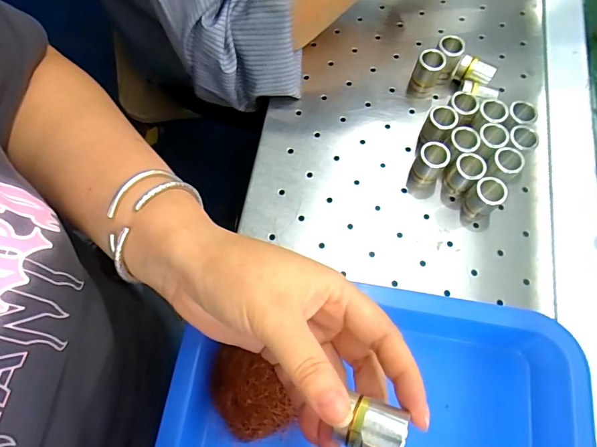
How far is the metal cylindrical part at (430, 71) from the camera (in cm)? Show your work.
Opposite edges: (436, 49), (417, 92)
Real span: about 4.2 cm
Apparent span = sqrt((436 - 417)^2 + (92 - 49)^2) = 47 px
Focal length: about 410 px
Distance = focal length * real span / apparent span = 410 * 4.2 / 47 = 36.6 cm
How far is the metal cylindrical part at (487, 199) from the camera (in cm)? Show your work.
Opposite edges: (463, 211), (504, 183)
Real span: about 3.9 cm
Apparent span = sqrt((504 - 463)^2 + (211 - 183)^2) = 50 px
Distance = focal length * real span / apparent span = 410 * 3.9 / 50 = 32.0 cm
